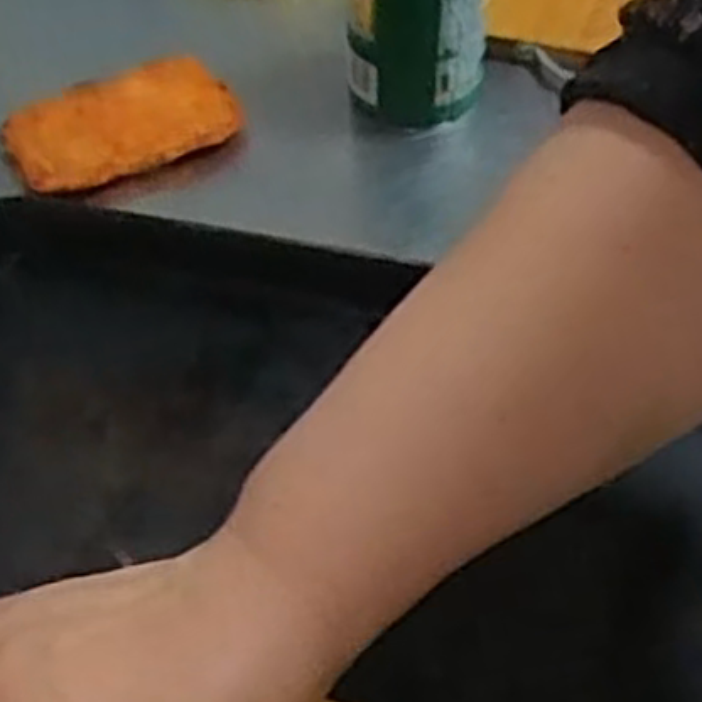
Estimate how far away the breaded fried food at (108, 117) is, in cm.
61.7
